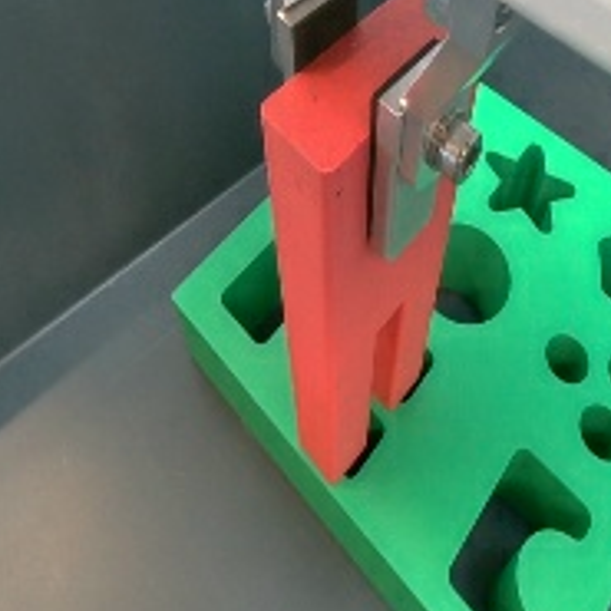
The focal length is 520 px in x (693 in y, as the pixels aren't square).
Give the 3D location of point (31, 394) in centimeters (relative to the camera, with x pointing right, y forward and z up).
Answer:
(-16.5, 32.0, -4.0)

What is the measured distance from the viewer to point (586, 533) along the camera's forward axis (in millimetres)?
224

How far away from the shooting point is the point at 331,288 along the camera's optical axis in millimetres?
146

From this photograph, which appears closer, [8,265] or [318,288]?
[318,288]

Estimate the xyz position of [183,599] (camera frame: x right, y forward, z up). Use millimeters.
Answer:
(-61, 267, -112)

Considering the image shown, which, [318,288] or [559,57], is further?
[559,57]

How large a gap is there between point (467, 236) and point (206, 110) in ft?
0.604

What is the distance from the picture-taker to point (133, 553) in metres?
0.277

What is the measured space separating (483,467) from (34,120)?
0.274 m

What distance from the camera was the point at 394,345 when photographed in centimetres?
21.0

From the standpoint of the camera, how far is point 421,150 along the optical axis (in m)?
0.113

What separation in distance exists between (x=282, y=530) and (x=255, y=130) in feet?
0.703

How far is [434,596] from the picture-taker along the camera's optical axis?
214mm

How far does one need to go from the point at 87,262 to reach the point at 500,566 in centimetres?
28.3

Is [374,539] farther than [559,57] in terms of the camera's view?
No

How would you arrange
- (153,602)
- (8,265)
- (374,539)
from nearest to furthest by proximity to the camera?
(374,539) → (153,602) → (8,265)

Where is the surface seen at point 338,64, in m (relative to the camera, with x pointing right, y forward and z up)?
(0.008, 0.128, 0.046)

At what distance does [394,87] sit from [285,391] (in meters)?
0.161

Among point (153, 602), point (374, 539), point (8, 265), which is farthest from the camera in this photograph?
point (8, 265)

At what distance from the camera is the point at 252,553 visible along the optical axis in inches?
10.81

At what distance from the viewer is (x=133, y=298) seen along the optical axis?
346mm

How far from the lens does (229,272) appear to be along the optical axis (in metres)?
0.289

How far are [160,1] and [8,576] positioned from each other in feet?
0.824
